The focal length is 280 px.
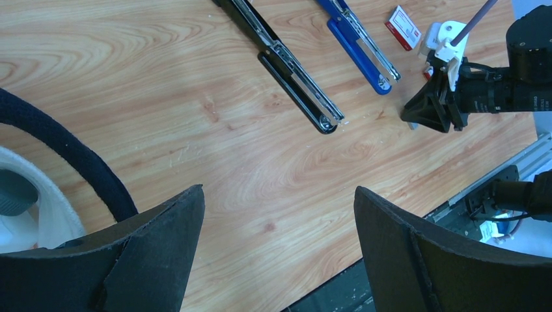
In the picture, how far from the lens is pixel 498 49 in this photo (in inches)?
25.18

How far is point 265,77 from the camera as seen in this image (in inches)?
14.88

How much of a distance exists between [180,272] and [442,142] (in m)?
0.563

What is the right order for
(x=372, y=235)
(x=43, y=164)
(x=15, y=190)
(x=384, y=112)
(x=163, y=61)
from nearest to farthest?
1. (x=372, y=235)
2. (x=15, y=190)
3. (x=43, y=164)
4. (x=163, y=61)
5. (x=384, y=112)

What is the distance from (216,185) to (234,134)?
67 millimetres

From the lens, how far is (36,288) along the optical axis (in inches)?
1.96

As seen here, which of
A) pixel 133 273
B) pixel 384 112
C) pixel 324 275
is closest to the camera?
pixel 133 273

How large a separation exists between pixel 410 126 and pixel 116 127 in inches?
17.91

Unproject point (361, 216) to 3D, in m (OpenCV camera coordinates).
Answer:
(0.039, 0.028, 0.135)

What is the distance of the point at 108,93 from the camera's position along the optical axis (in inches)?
11.70

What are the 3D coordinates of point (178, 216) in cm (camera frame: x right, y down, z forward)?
(-4.0, 2.3, 11.0)

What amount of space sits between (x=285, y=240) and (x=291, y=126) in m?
0.159

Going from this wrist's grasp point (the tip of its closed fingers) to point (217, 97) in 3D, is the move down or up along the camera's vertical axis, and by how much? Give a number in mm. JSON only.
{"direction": "up", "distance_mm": 94}

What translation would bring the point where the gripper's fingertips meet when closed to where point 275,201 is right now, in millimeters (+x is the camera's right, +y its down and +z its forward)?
(-7, 40, 232)

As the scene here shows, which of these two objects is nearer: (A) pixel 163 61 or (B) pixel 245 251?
(A) pixel 163 61

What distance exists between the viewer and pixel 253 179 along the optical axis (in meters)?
0.368

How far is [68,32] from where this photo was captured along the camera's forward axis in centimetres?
28.2

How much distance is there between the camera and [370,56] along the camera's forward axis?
1.434 feet

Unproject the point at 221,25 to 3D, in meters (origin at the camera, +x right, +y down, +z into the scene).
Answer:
(-0.075, -0.168, 0.353)

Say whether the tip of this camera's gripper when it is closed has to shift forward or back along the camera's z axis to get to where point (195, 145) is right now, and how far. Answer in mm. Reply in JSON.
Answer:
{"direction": "forward", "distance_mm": 187}

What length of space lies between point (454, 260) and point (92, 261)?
82 millimetres

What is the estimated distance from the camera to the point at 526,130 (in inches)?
27.16

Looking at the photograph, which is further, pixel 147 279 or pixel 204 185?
pixel 204 185

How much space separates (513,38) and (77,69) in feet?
1.478

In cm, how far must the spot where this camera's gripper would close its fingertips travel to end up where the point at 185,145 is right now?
21.5

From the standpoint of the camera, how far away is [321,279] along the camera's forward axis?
41.3cm

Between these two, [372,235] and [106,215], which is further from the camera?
[106,215]
